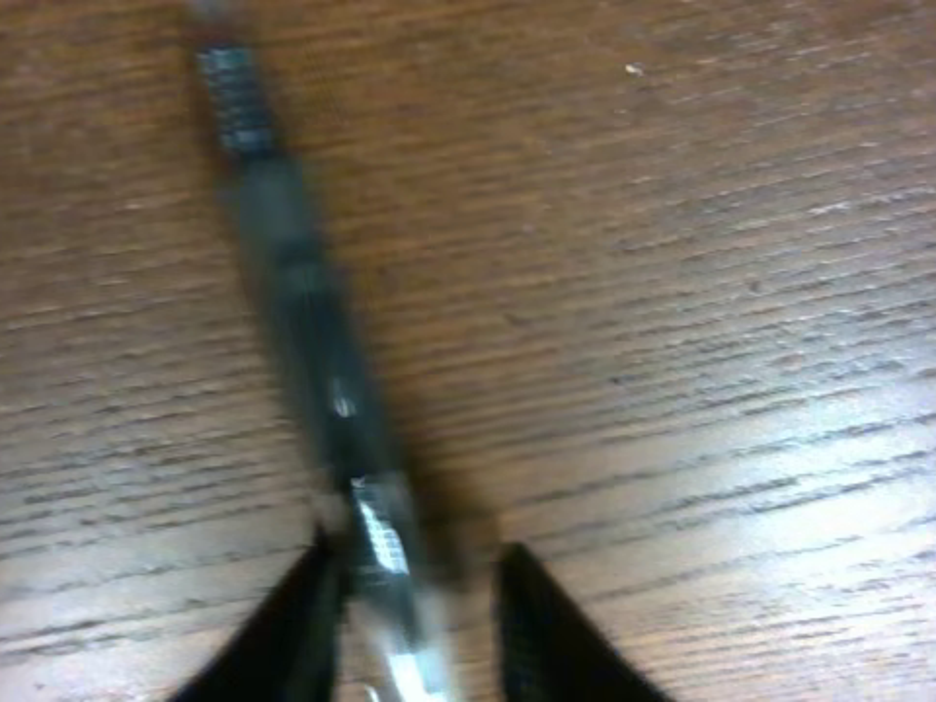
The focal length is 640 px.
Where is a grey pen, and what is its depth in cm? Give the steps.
Pixel: (299, 291)
Edges: (281, 364), (357, 341)
Size in the image = √((357 - 281)² + (364 - 341)²) = 79 px
Actual size ≈ 1.1 cm
Depth = focal length · actual size / size in the image = 640 · 1.1 / 79 = 8.9 cm
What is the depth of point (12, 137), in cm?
7.4
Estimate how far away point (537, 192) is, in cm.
8.0
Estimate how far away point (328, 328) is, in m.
0.08
